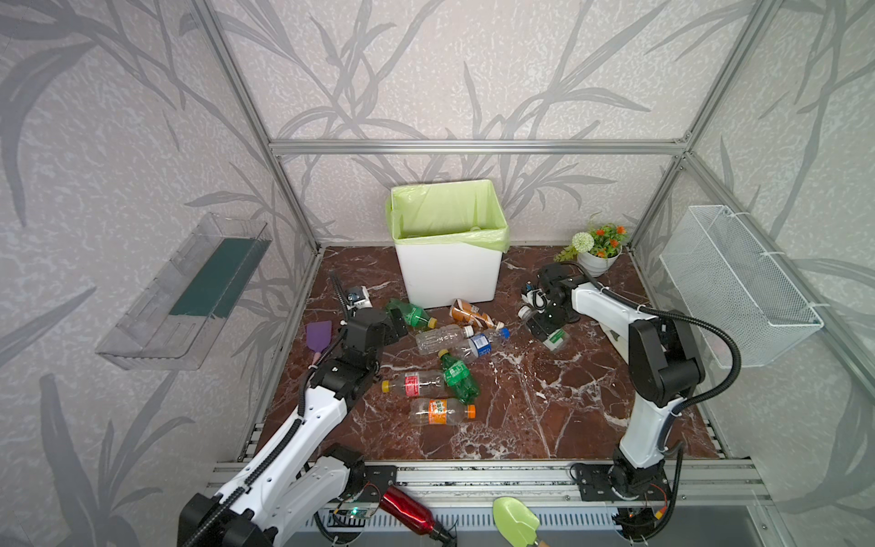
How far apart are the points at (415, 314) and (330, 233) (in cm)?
51.5
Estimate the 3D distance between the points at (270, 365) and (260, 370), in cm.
3.7
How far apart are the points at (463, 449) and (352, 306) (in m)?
0.44
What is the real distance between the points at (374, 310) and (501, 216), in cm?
42.3
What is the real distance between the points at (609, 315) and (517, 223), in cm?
67.0
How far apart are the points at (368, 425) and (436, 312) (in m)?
0.37
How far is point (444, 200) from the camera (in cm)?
99.3
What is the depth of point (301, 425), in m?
0.48
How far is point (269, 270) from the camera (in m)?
1.01
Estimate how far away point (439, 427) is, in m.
0.83
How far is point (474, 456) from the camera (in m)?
0.79
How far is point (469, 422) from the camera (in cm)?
83.9
